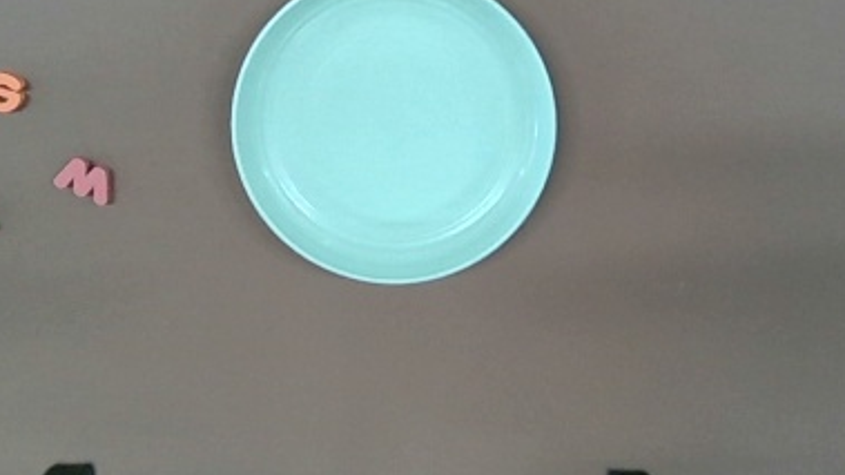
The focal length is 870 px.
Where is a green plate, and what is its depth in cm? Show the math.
Pixel: (391, 125)
Edge pixels: (230, 125), (556, 125)
Apparent size = 556 - 230 = 326 px
Actual size: about 19.9 cm
Distance = focal length * actual size / apparent size = 870 * 19.9 / 326 = 53.1 cm
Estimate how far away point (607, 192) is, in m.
0.56
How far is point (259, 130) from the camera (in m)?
0.54
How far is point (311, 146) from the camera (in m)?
0.55
